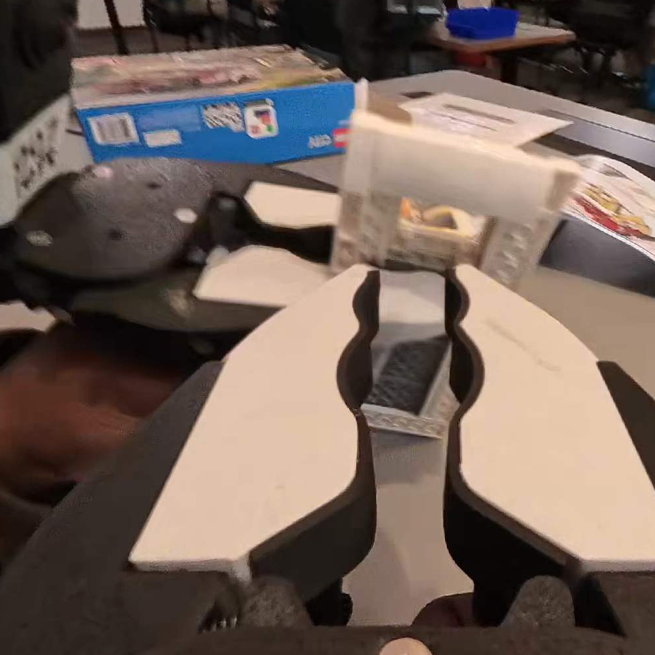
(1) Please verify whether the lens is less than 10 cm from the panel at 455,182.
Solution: no
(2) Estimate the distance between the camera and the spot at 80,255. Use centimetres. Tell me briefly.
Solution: Depth: 17.3 cm.
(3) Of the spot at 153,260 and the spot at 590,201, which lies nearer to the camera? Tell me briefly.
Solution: The spot at 153,260 is closer.
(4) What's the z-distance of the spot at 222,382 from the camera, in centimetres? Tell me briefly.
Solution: It's roughly 9.5 cm from the lens.
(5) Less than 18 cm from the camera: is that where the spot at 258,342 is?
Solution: yes
